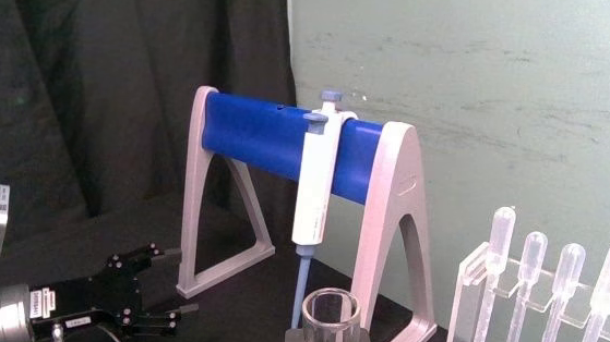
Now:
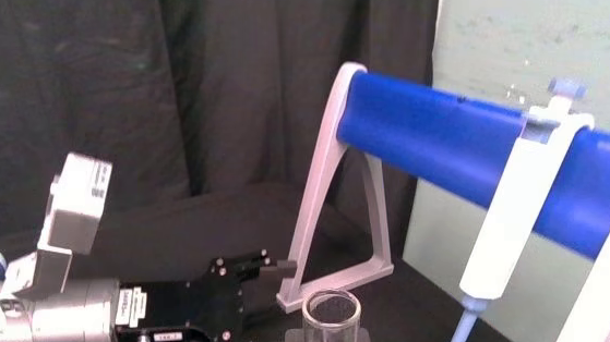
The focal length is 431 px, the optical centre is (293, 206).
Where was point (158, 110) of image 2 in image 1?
[45, 142]
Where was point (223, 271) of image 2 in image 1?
[119, 264]
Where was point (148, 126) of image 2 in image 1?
[37, 158]
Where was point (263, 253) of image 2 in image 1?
[152, 246]
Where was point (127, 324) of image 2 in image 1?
[40, 316]
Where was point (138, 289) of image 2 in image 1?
[46, 289]
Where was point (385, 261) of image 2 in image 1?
[267, 244]
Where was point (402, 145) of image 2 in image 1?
[248, 146]
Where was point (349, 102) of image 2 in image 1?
[207, 118]
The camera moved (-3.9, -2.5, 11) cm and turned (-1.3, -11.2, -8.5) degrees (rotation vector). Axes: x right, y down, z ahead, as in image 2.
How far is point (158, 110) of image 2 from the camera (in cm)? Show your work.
In image 1: (45, 142)
Lens distortion: small
With the camera's turn undone = (45, 142) rotated by (1.3, 11.2, 8.5) degrees = (157, 110)
Parallax in x = 157 - 158 = -1 px, too small to triangulate
Depth by eye ≈ 70.0 cm
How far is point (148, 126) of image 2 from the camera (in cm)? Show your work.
In image 1: (37, 158)
Lens distortion: small
With the camera's turn undone = (37, 158) rotated by (1.3, 11.2, 8.5) degrees = (149, 124)
Parallax in y = 124 - 126 = -2 px, too small to triangulate
Depth by eye ≈ 70.4 cm
